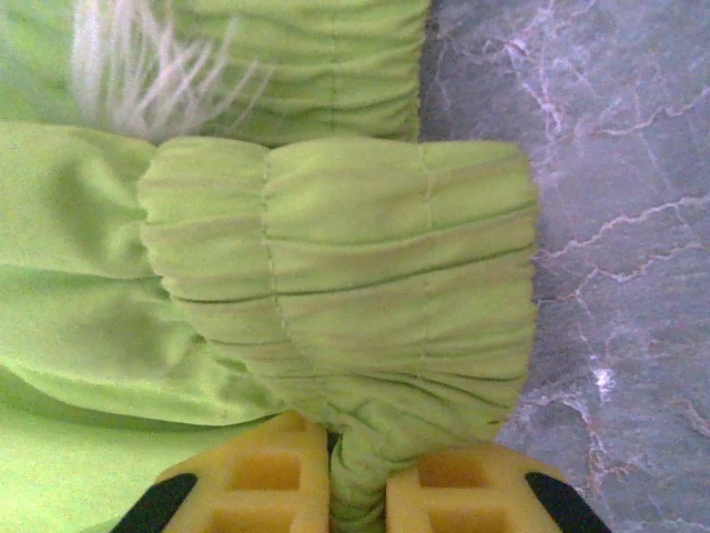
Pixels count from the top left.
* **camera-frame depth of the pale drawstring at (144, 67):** 7.8 cm
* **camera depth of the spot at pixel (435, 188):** 6.2 cm
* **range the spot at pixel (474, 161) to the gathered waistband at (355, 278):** 2.4 cm
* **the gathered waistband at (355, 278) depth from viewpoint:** 6.2 cm
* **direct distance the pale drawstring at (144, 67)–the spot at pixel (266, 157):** 3.3 cm
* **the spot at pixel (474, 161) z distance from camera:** 6.3 cm
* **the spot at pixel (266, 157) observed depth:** 6.7 cm
